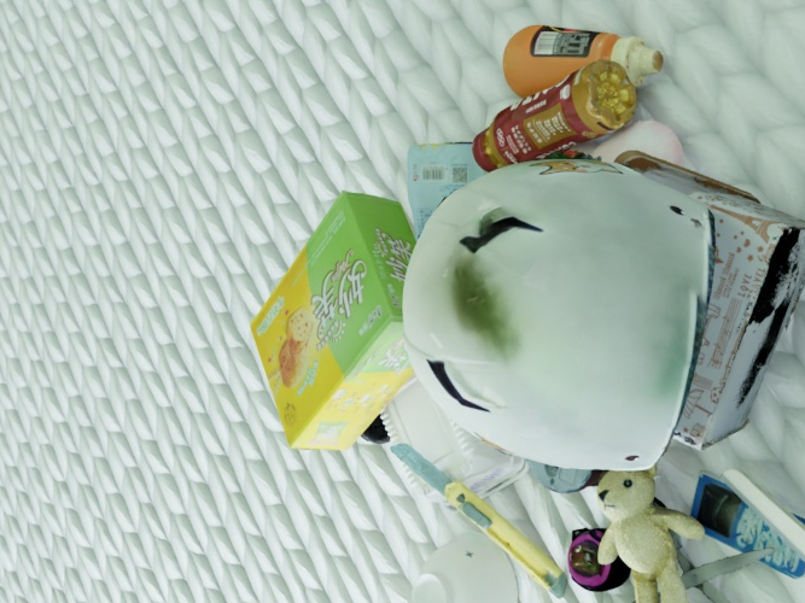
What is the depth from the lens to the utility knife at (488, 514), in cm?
104.4
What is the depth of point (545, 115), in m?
0.934
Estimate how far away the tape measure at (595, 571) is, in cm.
98.4
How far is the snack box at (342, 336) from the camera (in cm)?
106.4
